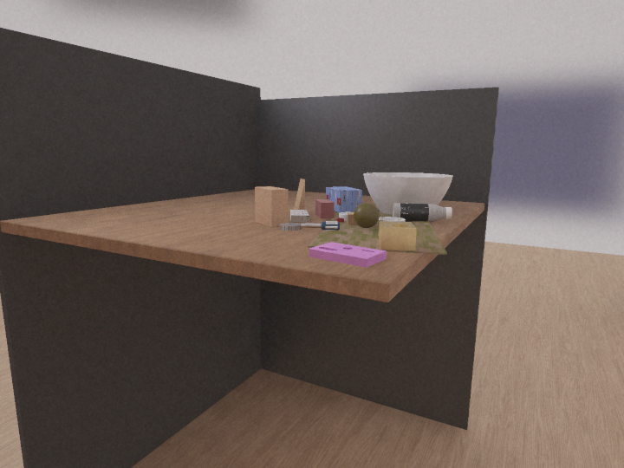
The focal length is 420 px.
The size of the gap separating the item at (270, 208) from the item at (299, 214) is 1.4 inches.
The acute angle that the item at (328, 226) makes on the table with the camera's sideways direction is 4°.
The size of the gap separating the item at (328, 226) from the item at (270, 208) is 2.5 inches.
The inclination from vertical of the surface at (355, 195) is 0°.
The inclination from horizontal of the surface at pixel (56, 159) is 90°.
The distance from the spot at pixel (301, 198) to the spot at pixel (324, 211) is 5.3 inches.
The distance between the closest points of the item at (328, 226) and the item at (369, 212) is 1.7 inches.
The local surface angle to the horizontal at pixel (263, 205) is 90°.
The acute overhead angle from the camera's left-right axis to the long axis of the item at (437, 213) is 6°.
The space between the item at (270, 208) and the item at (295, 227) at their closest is 0.3 inches.
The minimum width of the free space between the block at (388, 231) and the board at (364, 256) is 1.8 inches.
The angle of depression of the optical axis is 11°.
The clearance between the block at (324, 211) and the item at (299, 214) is 1.0 inches.
